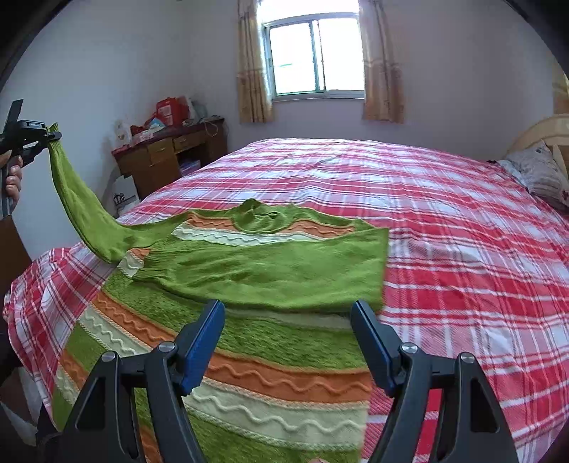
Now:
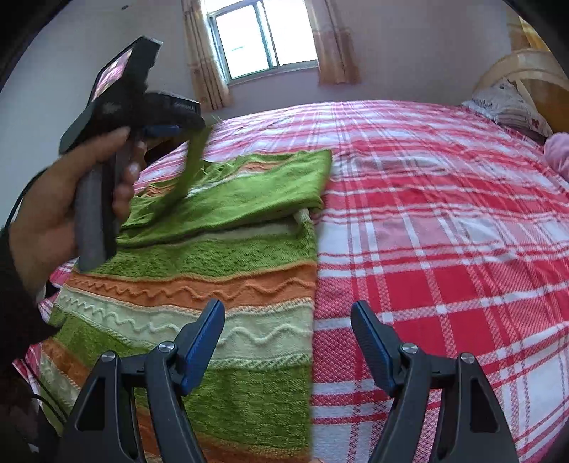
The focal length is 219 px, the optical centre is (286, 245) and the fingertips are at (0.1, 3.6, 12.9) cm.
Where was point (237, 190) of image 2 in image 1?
[297, 260]
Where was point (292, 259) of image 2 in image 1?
[356, 363]
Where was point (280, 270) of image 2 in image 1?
[347, 373]
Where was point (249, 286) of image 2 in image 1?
[319, 384]
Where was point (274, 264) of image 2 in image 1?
[341, 365]
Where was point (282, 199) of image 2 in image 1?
[348, 293]
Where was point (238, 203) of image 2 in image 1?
[300, 280]
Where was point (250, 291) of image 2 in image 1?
[320, 389]
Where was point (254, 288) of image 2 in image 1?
[323, 386]
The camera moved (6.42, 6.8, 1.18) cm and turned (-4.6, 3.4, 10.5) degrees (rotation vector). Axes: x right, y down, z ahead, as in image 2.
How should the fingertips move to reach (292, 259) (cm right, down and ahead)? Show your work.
In image 1: (356, 363)
Lens distortion: too large to triangulate
Depth ≈ 16.6 cm
Right of the camera = (x - centre x) * depth / focal length = (292 - 286) * 16.6 / 219 = 0.5 cm
Down from the camera = (y - centre y) * depth / focal length = (259 - 245) * 16.6 / 219 = 1.1 cm
Offset = (right, down, depth) - fingertips = (0.5, 1.1, 16.6) - (0.1, 3.6, 12.9) = (0.4, -2.5, 3.7) cm
Would closing now pinch that exact spot? no
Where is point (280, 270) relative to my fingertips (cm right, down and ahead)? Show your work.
In image 1: (347, 373)
Lens distortion: too large to triangulate
Depth ≈ 16.1 cm
Right of the camera = (x - centre x) * depth / focal length = (280 - 286) * 16.1 / 219 = -0.4 cm
Down from the camera = (y - centre y) * depth / focal length = (270 - 245) * 16.1 / 219 = 1.8 cm
Offset = (right, down, depth) - fingertips = (-0.4, 1.8, 16.1) - (0.1, 3.6, 12.9) = (-0.5, -1.8, 3.2) cm
Would closing now pinch that exact spot? no
